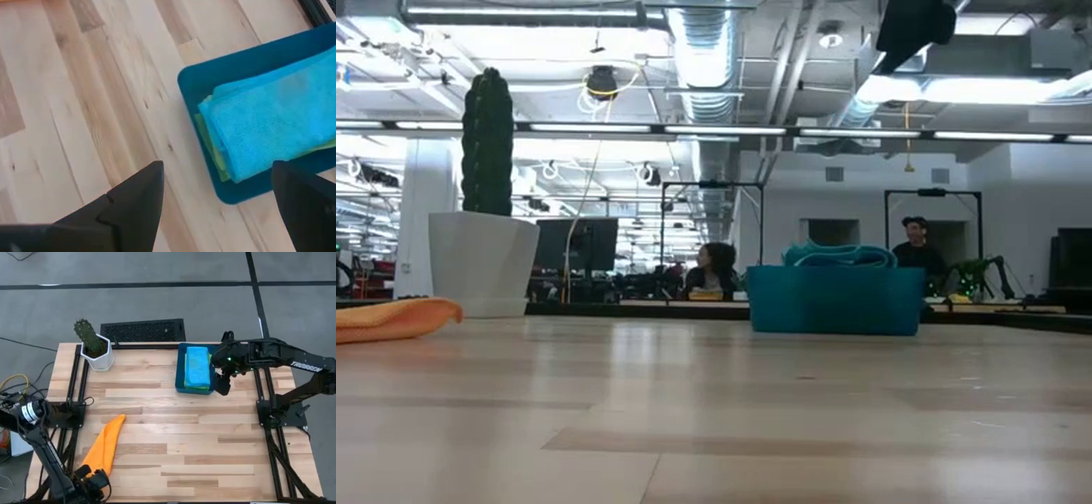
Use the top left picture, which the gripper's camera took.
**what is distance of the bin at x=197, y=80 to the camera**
0.349 m

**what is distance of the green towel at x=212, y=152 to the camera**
0.332 m

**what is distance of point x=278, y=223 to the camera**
0.356 m

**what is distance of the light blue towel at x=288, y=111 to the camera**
0.303 m

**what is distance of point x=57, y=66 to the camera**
0.428 m

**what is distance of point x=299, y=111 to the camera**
0.302 m

